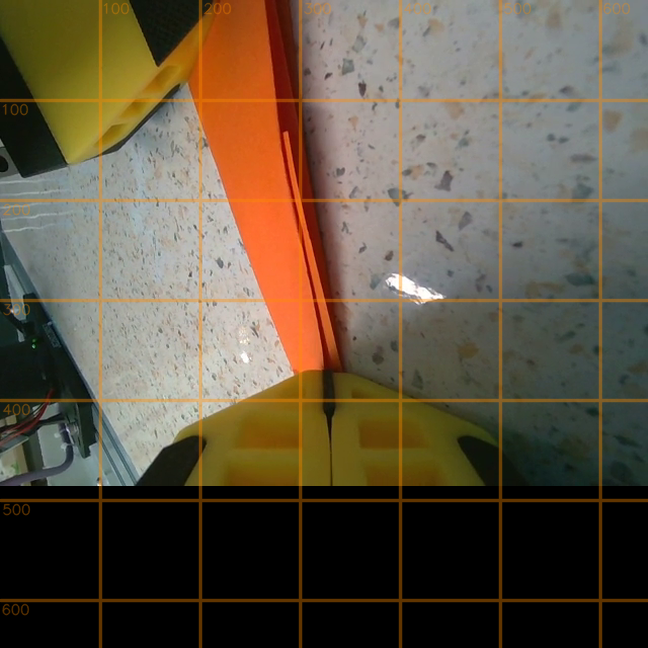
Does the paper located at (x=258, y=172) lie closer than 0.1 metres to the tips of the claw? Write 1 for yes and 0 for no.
1
